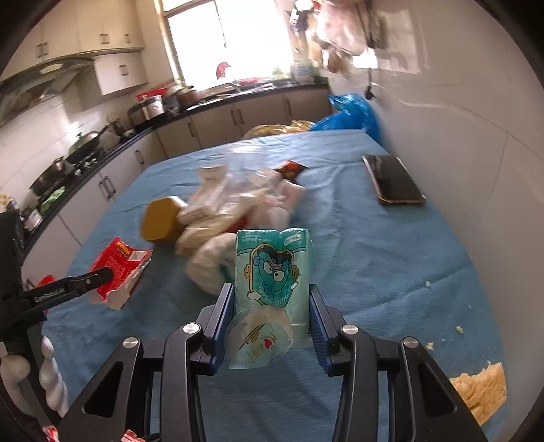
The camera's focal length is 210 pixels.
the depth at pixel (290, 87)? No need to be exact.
123 centimeters
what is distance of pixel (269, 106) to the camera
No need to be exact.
134 centimeters
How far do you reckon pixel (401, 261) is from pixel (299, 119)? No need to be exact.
149 centimeters
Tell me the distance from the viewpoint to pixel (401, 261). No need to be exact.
20 centimeters
